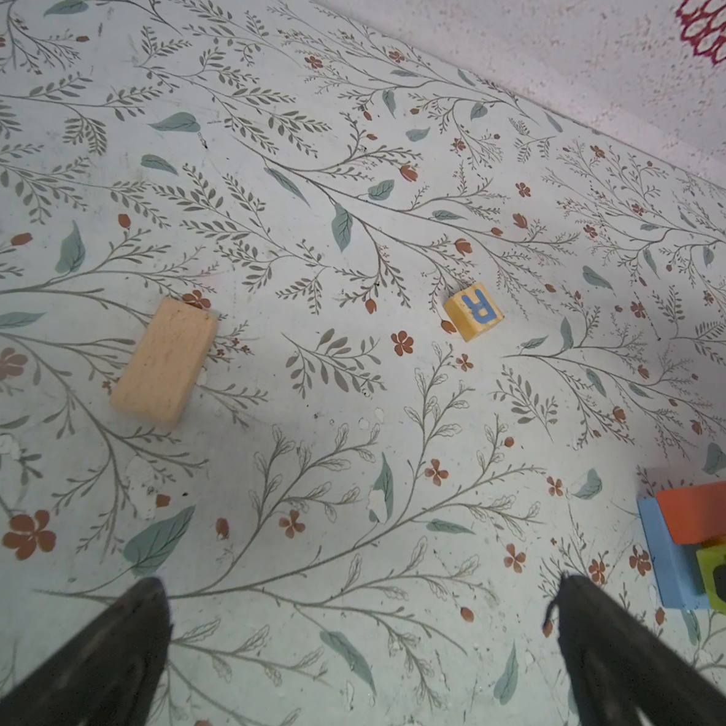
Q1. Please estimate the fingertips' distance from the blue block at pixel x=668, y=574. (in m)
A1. About 0.255 meters.

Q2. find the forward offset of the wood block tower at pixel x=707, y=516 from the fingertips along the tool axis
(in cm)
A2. Approximately 12.4 centimeters.

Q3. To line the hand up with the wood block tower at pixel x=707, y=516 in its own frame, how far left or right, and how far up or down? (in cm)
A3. The gripper should go 21.2 centimeters right and 10.5 centimeters down.

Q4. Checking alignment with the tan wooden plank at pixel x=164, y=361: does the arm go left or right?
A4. Left, I think.

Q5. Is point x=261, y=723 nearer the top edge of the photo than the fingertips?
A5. No.

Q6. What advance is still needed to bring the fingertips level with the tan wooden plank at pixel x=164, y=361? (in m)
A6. 0.124 meters forward.

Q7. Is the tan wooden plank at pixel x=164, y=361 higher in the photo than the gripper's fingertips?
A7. Yes.

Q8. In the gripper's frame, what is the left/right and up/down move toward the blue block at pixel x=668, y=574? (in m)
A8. To center the blue block at pixel x=668, y=574 on the tool axis, the gripper moves 0.188 meters right and 0.134 meters down.

